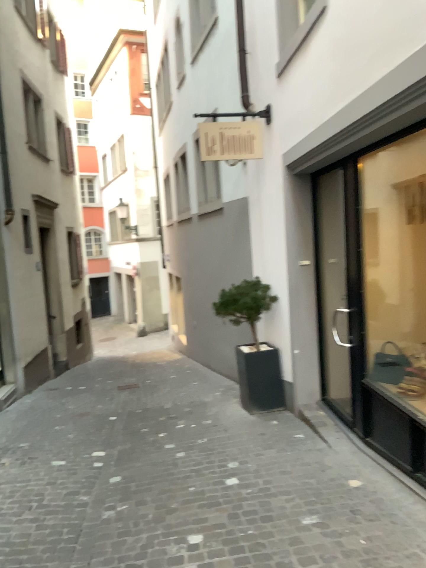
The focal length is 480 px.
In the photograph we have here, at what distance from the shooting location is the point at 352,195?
12.2 ft

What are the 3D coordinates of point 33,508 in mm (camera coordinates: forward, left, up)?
(3111, 1168, -1505)

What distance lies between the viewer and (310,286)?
4828mm

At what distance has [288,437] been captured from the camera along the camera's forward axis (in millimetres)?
4148

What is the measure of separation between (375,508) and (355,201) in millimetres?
2132

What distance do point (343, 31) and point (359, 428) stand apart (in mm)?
3109

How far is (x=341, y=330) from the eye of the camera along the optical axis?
4691 mm

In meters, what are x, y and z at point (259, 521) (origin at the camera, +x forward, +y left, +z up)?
(2.70, -0.27, -1.38)

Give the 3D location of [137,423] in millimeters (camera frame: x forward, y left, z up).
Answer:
(4980, 779, -1528)

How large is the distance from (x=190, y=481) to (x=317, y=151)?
2884mm

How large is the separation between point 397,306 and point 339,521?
5.68 ft

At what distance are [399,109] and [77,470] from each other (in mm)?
3454

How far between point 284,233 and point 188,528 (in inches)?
115

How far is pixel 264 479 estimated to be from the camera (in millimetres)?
3287

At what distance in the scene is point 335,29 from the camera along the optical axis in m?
3.56

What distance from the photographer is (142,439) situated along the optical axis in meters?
4.46

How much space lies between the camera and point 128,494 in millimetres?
3264

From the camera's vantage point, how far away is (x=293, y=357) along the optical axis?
488cm
